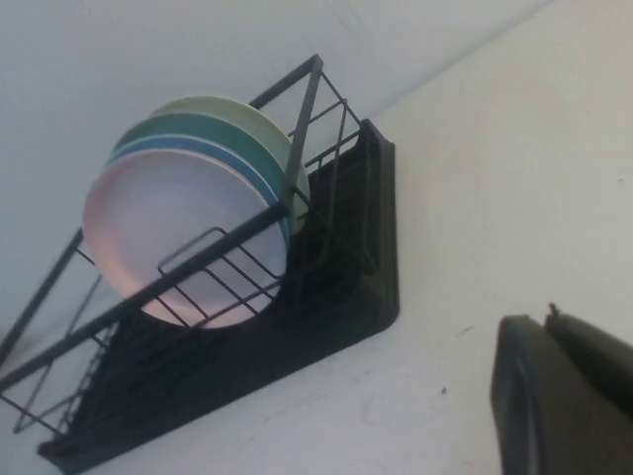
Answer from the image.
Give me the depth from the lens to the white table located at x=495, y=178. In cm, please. 50.0 centimetres.
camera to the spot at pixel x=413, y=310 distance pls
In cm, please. 44.3 centimetres.
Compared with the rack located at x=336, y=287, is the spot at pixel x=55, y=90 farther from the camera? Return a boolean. True
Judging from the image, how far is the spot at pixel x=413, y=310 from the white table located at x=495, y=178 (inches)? 5.6 inches.
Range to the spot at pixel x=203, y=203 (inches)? 20.3 inches.
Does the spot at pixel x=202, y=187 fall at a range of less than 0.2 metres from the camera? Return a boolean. False
